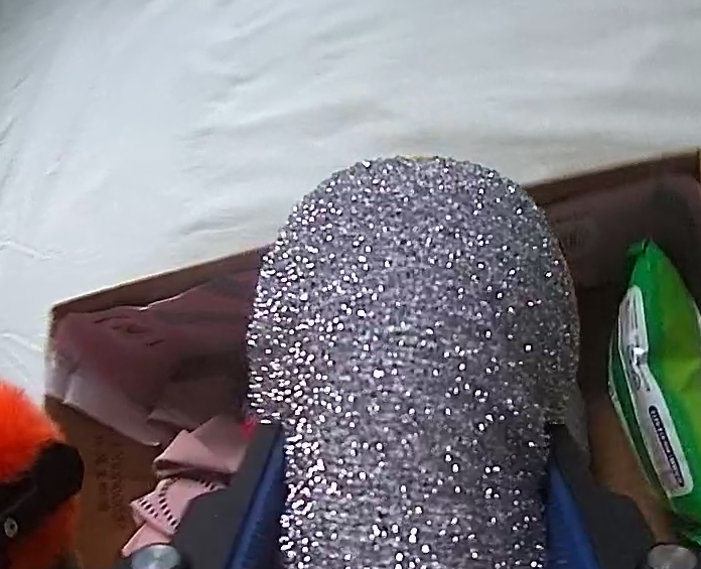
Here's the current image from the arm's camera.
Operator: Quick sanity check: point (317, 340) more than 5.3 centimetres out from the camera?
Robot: Yes.
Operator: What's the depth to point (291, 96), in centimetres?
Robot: Approximately 39.8 centimetres.
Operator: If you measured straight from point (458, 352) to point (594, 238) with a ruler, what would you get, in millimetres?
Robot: Approximately 129 millimetres.
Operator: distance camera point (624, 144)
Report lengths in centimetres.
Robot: Approximately 29.0 centimetres.
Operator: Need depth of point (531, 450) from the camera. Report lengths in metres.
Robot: Approximately 0.112 metres.
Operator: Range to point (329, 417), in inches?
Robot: Approximately 4.6 inches.
